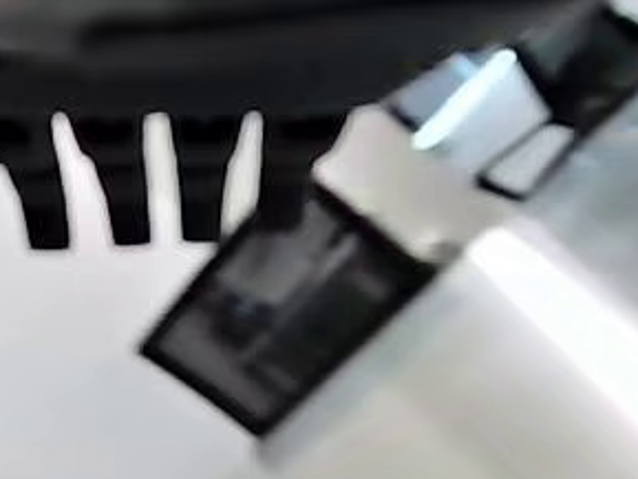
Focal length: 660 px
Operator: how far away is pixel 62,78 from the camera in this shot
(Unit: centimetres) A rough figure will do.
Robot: 7
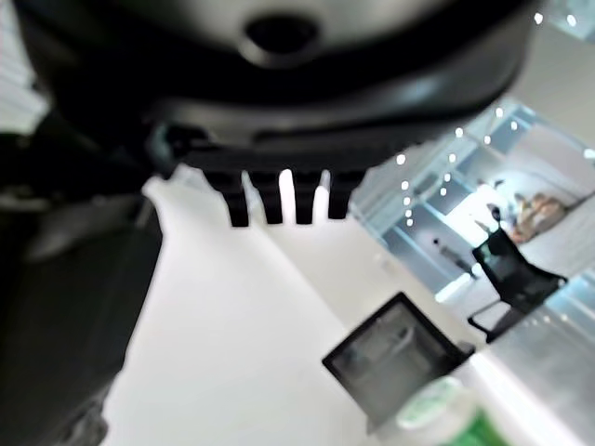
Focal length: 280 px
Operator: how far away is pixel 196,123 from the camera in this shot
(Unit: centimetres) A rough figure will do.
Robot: 5
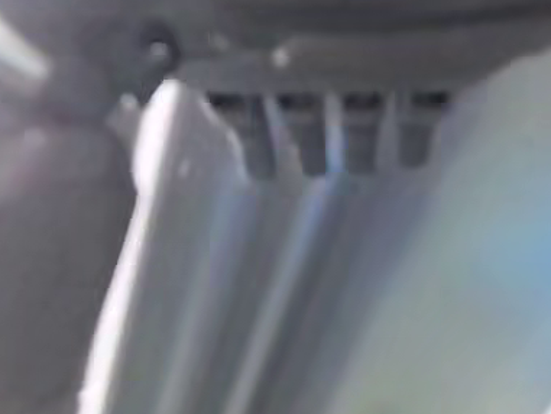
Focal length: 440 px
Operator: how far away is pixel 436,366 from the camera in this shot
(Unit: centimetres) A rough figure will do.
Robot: 47
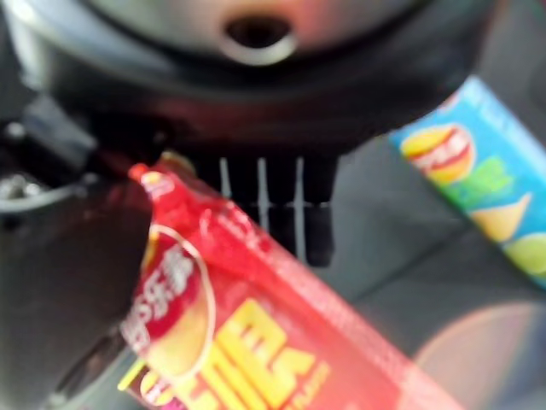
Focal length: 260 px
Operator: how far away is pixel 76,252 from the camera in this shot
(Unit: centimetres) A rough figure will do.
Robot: 6
